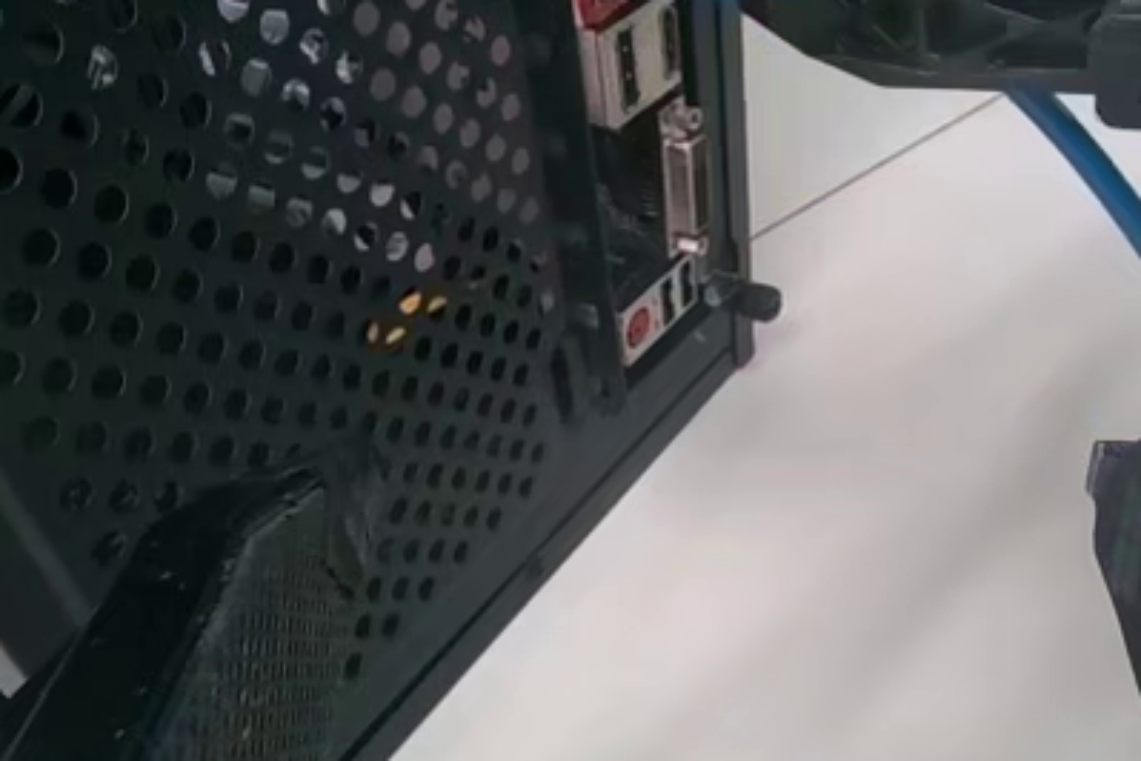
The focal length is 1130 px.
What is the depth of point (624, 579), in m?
0.27
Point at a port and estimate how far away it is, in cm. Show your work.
Pixel: (627, 61)
Edges: (624, 15), (639, 113)
Span in the image = sqrt((639 - 624)**2 + (113 - 15)**2) = 99 px
Actual span ~ 2.1 cm
Distance = focal length * actual span / span in the image = 1130 * 2.1 / 99 = 24.0 cm
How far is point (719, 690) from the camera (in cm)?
23.9
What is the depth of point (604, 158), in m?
0.23
